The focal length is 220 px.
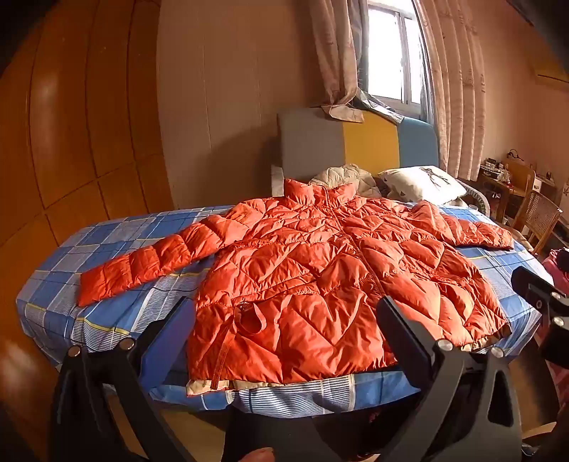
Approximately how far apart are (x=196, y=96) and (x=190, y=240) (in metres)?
1.38

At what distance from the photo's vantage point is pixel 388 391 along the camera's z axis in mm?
207

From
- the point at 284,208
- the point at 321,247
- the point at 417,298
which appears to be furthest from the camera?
the point at 284,208

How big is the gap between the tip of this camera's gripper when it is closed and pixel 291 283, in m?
0.20

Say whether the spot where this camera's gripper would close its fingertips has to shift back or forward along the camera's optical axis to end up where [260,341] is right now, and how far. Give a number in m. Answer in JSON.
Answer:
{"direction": "forward", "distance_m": 0.097}

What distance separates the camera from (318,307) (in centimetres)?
26.5

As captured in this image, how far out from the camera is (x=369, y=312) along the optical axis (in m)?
0.24

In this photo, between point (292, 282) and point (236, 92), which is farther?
point (236, 92)

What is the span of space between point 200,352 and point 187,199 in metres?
1.66

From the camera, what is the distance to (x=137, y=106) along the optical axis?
100.0cm

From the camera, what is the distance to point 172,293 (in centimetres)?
34.7

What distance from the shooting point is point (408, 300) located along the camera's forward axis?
0.792 ft

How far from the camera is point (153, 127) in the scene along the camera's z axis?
124.6 centimetres

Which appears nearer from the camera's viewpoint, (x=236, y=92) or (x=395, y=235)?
(x=395, y=235)

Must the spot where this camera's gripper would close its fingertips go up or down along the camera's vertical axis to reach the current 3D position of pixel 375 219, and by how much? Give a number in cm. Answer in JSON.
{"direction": "up", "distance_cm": 8.0}

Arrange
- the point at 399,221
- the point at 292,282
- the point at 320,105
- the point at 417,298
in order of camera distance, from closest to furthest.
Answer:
the point at 417,298
the point at 292,282
the point at 399,221
the point at 320,105

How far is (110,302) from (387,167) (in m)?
1.42

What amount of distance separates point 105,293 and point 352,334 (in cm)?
43.8

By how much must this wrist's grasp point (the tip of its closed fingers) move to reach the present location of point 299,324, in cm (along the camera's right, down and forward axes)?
(1.8, 6.6, 10.9)

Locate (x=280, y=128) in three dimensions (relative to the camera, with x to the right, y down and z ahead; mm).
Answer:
(-22, -621, 1135)

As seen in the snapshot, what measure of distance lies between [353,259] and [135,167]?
1.39 meters

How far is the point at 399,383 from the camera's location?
20.5 centimetres

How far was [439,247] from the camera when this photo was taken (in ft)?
1.19

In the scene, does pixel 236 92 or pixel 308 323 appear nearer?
pixel 308 323

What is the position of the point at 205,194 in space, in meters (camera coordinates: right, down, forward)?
(-0.613, -0.344, 1.625)

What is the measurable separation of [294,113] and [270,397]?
128.3 cm

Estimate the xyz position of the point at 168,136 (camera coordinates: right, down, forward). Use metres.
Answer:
(-0.890, -0.782, 1.385)
